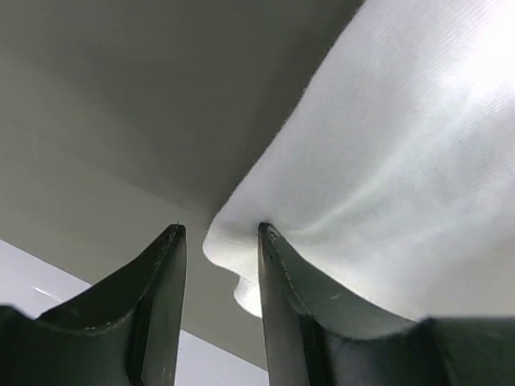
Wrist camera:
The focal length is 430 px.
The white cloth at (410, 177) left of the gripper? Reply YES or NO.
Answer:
NO
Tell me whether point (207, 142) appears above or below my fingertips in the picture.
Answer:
above
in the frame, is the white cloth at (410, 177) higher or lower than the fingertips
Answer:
higher
